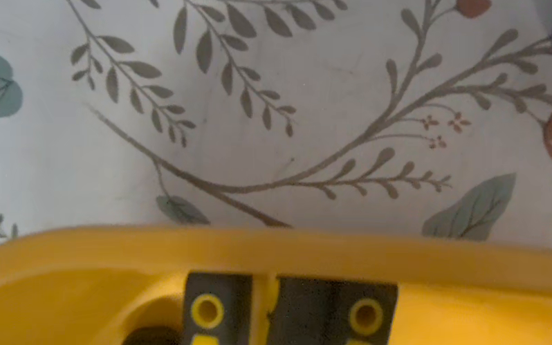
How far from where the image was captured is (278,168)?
135 millimetres

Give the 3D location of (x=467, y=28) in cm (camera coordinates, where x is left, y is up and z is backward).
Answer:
(-5.1, 3.6, -11.7)

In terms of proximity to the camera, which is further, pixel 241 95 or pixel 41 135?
pixel 41 135

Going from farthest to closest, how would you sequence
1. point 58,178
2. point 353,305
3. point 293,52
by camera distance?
point 58,178 > point 293,52 > point 353,305

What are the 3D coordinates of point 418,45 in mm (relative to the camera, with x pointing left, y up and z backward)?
(-39, 32, -121)

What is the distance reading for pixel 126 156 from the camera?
0.150 meters

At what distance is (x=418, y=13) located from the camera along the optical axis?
0.121 m

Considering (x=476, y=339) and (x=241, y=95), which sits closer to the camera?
(x=476, y=339)

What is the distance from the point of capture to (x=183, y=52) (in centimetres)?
14.3

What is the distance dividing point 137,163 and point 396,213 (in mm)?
77

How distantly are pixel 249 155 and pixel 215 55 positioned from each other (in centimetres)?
2.8

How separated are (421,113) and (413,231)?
0.100ft

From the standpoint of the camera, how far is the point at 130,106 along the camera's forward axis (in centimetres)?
14.9

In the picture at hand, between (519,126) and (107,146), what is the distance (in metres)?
0.118

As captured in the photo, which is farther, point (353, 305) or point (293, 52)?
point (293, 52)

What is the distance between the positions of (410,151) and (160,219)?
0.246 ft

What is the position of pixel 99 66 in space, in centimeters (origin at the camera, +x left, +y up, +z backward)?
(4.9, 2.9, -15.2)

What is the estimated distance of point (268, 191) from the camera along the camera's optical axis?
136mm

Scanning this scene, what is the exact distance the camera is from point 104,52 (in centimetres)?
15.1

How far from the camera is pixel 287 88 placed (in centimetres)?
13.4

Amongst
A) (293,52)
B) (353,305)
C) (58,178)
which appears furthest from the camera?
(58,178)

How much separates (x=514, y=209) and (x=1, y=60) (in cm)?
15.6

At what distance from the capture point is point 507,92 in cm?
11.4
